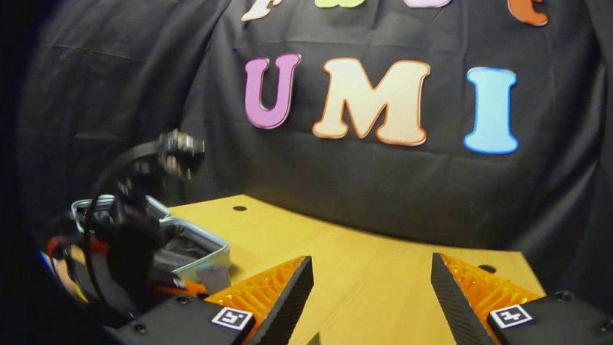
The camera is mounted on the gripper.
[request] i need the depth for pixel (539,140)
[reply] 494 mm
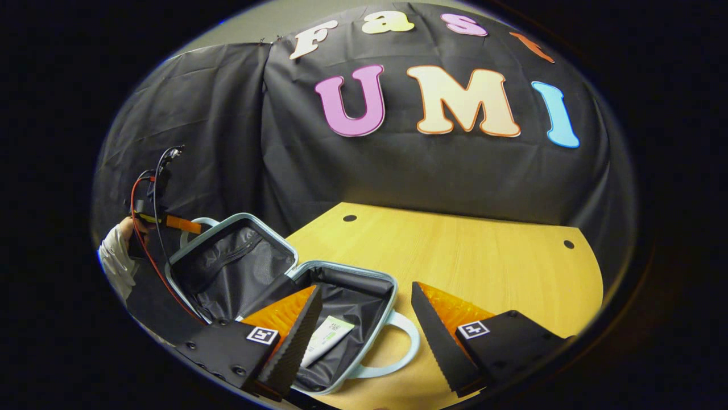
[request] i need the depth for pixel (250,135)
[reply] 746 mm
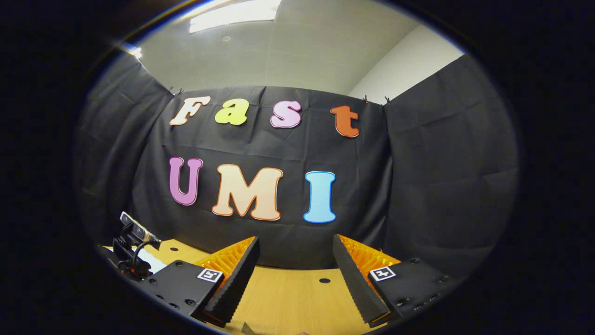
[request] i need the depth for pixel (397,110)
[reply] 866 mm
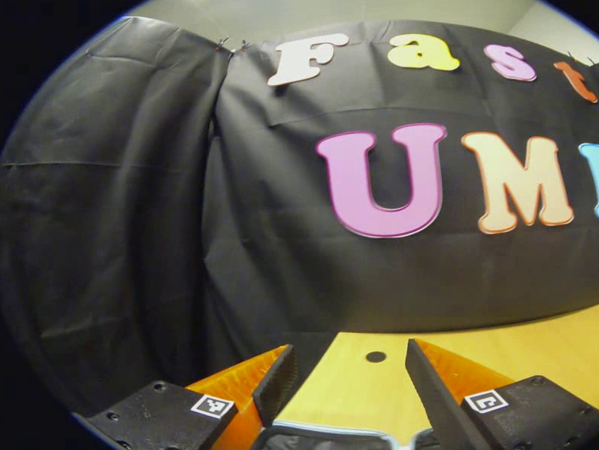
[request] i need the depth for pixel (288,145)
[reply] 633 mm
